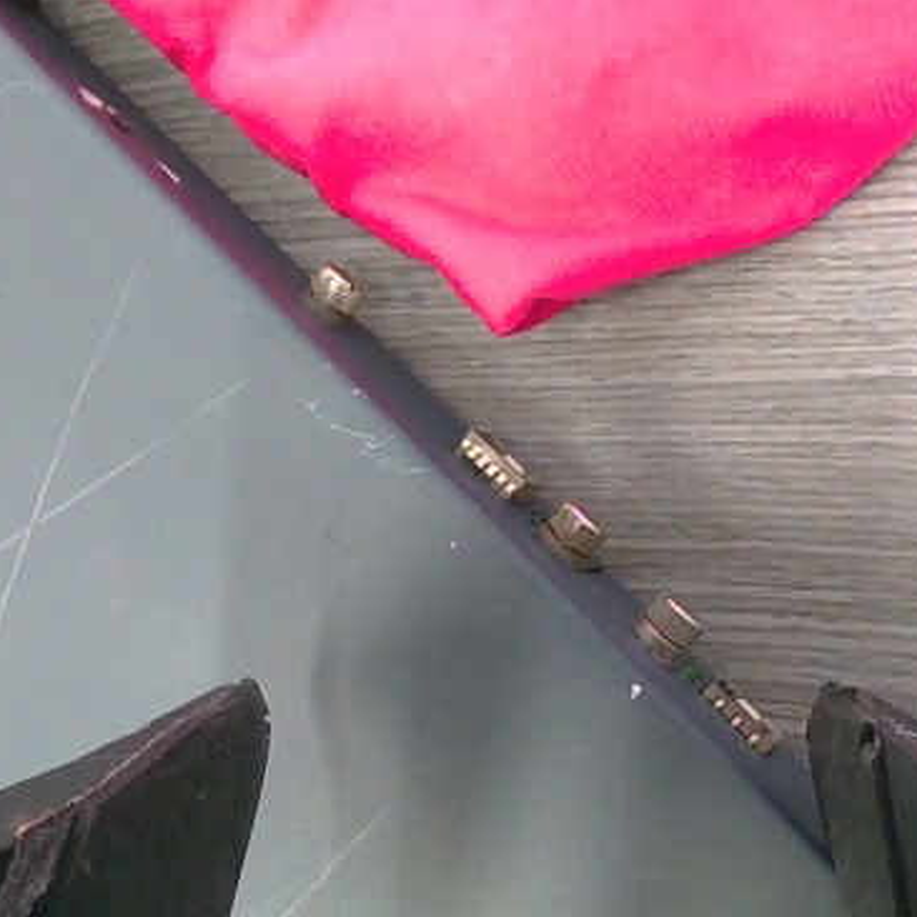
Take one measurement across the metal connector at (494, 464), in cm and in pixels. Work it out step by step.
True size: about 1.6 cm
Edges: (466, 436), (530, 500)
Apparent size = sqrt((530 - 466)^2 + (500 - 436)^2) = 91 px
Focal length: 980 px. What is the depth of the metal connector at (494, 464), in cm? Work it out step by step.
Distance from the camera = focal length * true size / apparent size = 980 * 1.6 / 91 = 17.2 cm
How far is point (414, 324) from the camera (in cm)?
20.4
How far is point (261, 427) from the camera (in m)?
0.171
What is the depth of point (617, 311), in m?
0.189
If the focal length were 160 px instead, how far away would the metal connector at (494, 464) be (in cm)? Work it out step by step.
Distance from the camera = focal length * true size / apparent size = 160 * 1.6 / 91 = 2.8 cm
